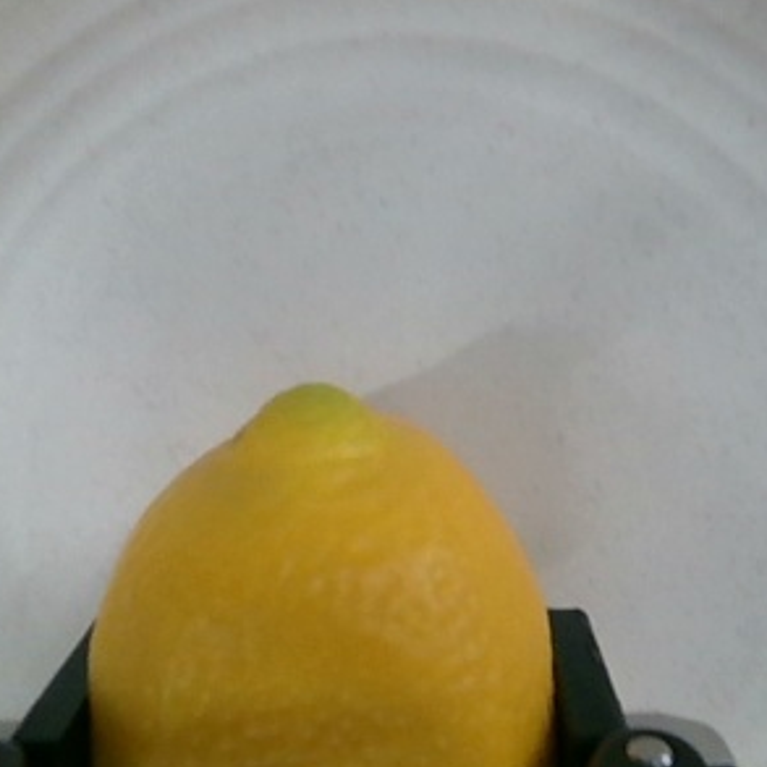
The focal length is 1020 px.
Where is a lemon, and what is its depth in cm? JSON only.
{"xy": [323, 671], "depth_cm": 11.5}
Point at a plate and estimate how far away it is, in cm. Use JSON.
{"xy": [430, 179], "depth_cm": 16.8}
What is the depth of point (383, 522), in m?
0.124
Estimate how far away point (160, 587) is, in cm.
12.2
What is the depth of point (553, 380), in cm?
16.8
